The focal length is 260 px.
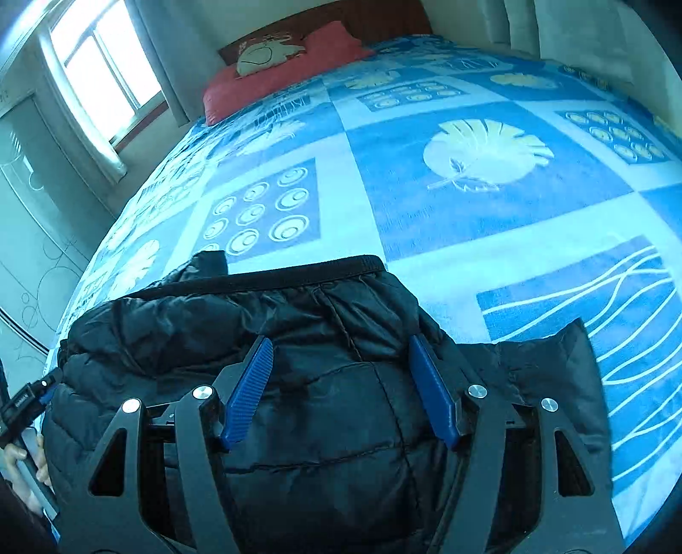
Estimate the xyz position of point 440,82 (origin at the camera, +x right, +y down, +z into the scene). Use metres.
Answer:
(0.182, -0.356, 0.359)

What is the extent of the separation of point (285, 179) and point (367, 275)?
204 mm

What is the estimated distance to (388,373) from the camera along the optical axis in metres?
0.117

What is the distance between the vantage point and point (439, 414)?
2.84 inches

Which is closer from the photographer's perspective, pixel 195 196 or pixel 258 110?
pixel 195 196

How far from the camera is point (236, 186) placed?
0.329m

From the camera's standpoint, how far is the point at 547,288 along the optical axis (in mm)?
115

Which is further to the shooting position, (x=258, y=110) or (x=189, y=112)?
(x=189, y=112)

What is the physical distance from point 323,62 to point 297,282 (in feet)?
3.704

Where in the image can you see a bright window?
[100,73]

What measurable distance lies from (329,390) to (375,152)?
23.5cm

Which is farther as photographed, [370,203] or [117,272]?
[117,272]

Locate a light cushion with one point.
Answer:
(267,53)

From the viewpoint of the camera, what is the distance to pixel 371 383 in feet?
0.384

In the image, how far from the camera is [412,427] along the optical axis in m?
0.098

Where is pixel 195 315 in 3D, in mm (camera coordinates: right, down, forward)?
(-90, 24, 142)

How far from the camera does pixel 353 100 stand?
1.327 ft

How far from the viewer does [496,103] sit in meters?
0.258

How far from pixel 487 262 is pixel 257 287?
13.6 centimetres
